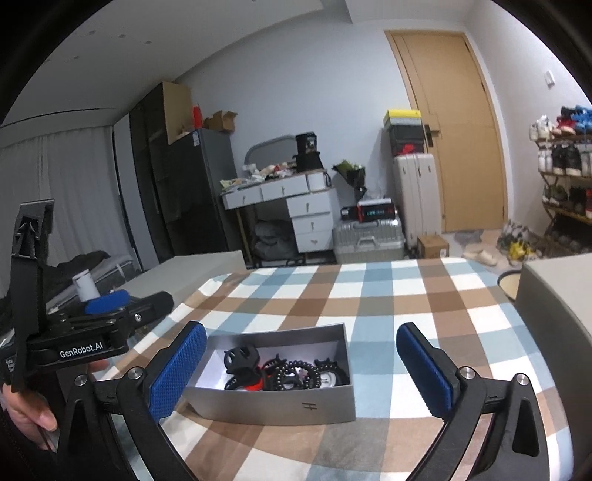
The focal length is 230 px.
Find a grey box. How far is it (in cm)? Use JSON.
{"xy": [325, 404], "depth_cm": 17.5}
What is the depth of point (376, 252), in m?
1.439
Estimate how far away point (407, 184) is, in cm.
140.8
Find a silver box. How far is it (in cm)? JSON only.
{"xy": [377, 241], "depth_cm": 142.3}
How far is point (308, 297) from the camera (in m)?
0.465
